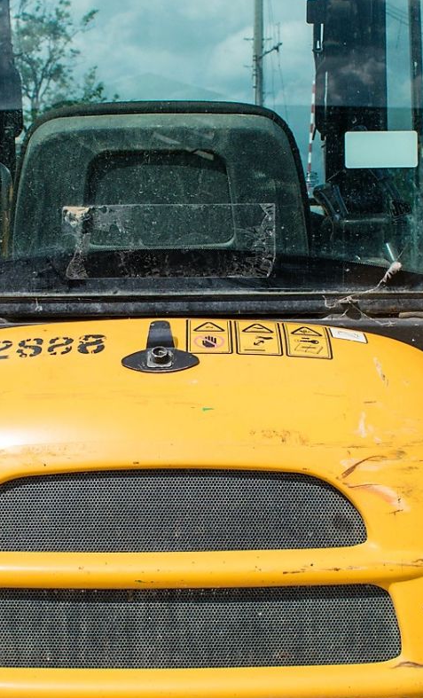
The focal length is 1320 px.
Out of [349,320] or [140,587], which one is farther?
[349,320]

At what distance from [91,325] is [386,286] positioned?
2.23ft

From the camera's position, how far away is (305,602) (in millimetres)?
2368

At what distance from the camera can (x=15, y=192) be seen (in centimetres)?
305

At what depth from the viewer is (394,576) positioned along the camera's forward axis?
2344 mm

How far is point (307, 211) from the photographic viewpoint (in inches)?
120

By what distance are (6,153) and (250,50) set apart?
24.3 inches

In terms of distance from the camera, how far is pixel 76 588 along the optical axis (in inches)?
92.8

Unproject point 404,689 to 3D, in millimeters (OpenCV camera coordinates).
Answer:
(342, 602, 2340)

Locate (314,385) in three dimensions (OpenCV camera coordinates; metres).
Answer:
(0.19, 0.07, 2.48)

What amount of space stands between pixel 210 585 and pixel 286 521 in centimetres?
18

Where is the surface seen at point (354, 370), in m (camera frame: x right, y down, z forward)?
(0.27, 0.04, 2.55)

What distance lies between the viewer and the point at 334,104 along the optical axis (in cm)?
311

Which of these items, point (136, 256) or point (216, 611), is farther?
point (136, 256)

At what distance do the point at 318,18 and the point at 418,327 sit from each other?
2.63ft

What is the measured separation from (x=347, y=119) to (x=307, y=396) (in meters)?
0.91

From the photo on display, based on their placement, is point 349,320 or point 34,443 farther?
point 349,320

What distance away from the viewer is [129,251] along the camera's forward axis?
118 inches

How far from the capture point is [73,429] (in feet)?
7.83

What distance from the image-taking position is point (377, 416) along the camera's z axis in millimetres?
2436

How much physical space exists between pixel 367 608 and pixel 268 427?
37cm
